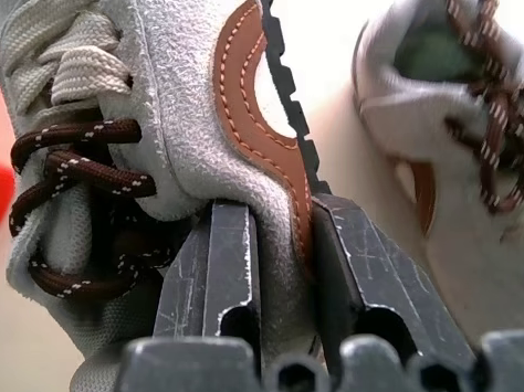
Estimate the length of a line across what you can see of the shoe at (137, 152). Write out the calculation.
Actual span ≈ 5.7 cm
Edge pixels: (15, 170), (294, 131)
Span in pixels = √((294 − 15)² + (170 − 131)²) = 282 px
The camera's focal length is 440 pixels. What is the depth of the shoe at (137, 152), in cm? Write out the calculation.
Depth = focal length × actual span ÷ span in pixels = 440 × 5.7 ÷ 282 = 8.9 cm
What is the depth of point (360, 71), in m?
0.174
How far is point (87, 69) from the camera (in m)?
0.088
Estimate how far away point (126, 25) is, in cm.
8.8
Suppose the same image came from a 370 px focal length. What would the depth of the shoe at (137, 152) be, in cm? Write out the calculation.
Depth = focal length × actual span ÷ span in pixels = 370 × 5.7 ÷ 282 = 7.5 cm
